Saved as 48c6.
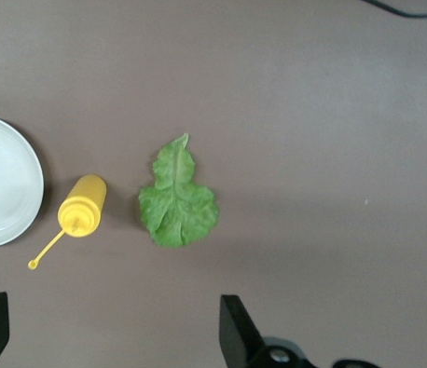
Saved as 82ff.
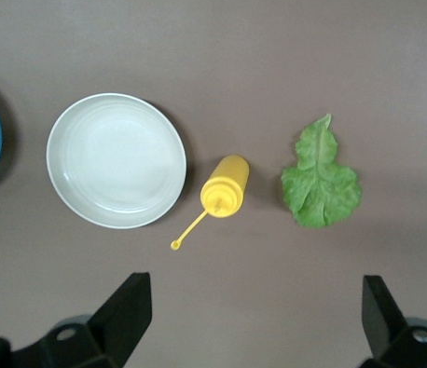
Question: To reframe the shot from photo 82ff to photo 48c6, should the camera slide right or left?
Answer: Right.

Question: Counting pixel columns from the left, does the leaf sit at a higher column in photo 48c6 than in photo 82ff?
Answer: No.

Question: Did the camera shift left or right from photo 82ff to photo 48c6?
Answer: Right.

